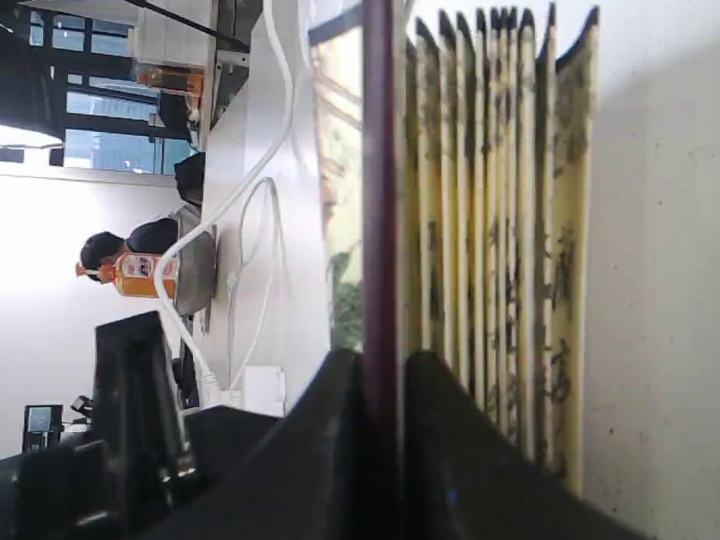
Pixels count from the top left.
<question>Can you measure the point at <352, 343> to the folding fan at <491, 223>? Report lengths in metres.</question>
<answer>0.039 m</answer>
<question>Checking: how far is the folding fan at <491, 223> from my camera right now? Report lengths in metres.</question>
<answer>0.136 m</answer>
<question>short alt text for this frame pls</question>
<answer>Partly opened folding fan on a white surface</answer>
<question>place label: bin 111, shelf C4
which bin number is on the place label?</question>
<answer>The label says bin 111.</answer>
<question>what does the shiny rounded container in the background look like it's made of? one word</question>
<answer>Metal</answer>
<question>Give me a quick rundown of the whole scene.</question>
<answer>The view is turned sideways, with a partly opened cream folding fan with dark markings close to the camera on a white surface. Dark gripper parts show along the bottom. Behind are white cables, an orange bottle, a shiny metal container and some windows.</answer>
